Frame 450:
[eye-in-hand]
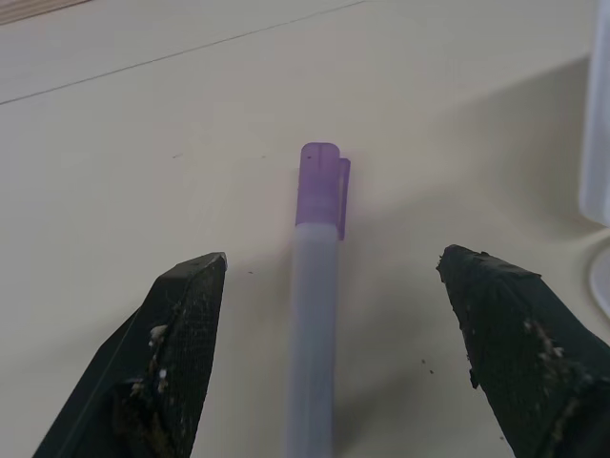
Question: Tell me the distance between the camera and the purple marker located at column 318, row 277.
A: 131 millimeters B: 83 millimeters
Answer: A: 131 millimeters

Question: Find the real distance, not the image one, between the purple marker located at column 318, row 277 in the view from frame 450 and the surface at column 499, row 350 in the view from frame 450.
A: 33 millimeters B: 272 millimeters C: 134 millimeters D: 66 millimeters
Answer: D: 66 millimeters

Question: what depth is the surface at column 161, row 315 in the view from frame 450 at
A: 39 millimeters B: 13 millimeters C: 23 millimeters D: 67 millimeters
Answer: D: 67 millimeters

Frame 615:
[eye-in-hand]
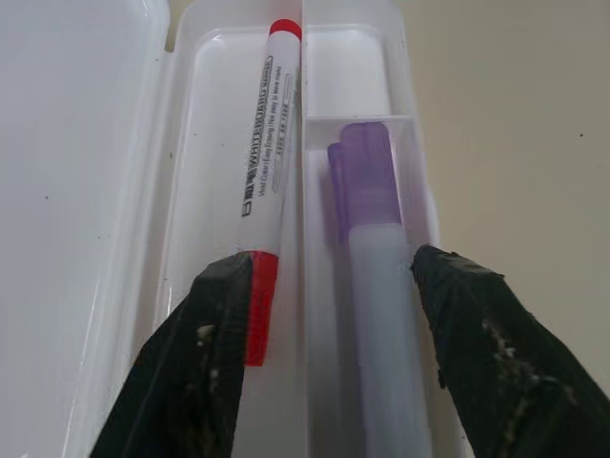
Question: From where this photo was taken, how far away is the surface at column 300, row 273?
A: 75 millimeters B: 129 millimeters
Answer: B: 129 millimeters

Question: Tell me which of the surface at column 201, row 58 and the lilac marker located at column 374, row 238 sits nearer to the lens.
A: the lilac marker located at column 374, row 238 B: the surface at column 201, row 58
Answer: A: the lilac marker located at column 374, row 238

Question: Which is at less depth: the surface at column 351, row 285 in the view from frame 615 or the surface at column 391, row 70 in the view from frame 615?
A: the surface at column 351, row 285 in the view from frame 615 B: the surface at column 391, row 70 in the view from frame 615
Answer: A: the surface at column 351, row 285 in the view from frame 615

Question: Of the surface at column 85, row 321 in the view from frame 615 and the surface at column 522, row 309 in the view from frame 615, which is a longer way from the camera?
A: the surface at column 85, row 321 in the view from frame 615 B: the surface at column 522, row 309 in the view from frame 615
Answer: A: the surface at column 85, row 321 in the view from frame 615

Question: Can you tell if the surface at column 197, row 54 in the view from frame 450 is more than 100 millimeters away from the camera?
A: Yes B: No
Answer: A: Yes

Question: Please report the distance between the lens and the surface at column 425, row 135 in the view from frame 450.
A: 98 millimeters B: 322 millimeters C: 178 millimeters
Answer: C: 178 millimeters

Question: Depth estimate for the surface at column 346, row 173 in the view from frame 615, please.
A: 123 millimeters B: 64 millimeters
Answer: A: 123 millimeters

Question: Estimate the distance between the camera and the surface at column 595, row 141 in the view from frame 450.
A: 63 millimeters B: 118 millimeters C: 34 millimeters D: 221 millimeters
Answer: B: 118 millimeters

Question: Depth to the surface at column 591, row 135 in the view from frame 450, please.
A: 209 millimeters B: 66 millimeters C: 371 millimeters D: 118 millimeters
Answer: D: 118 millimeters

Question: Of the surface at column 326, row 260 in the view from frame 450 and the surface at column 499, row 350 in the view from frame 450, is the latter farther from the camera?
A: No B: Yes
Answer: A: No

